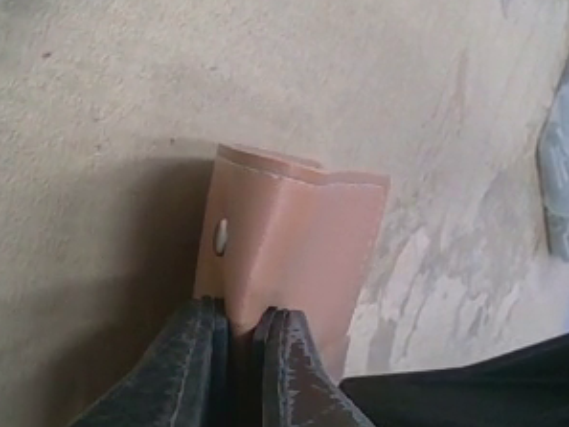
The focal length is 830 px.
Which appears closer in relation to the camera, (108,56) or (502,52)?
(108,56)

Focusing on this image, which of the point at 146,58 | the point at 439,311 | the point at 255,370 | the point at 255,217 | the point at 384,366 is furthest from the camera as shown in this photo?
the point at 439,311

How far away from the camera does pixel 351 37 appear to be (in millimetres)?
236

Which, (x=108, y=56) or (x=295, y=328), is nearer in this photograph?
(x=295, y=328)

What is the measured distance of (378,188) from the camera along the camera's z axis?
0.549ft

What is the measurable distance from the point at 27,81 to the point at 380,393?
0.092 m

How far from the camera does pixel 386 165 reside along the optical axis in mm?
276

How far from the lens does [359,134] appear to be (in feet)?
0.829

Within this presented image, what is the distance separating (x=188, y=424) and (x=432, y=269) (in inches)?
10.26

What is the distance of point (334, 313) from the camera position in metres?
0.163

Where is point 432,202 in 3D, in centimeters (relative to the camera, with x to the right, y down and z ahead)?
(5.8, -0.5, 32.5)

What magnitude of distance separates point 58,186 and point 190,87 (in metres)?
0.041

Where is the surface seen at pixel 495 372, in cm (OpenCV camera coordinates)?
(4.5, 3.4, 17.7)

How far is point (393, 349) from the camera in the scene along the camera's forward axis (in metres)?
0.320

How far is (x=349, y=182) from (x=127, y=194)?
44 millimetres

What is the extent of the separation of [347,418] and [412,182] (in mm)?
216

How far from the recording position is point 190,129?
0.586 feet

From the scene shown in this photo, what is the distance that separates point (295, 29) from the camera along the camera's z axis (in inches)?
8.19

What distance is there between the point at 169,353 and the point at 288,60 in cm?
11.2

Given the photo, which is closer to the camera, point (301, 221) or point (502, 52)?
point (301, 221)

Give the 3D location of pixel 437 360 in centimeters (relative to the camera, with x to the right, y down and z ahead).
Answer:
(6.9, 6.6, 37.5)

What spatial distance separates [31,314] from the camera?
0.486 ft

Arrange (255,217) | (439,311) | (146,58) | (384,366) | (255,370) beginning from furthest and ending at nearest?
1. (439,311)
2. (384,366)
3. (146,58)
4. (255,217)
5. (255,370)
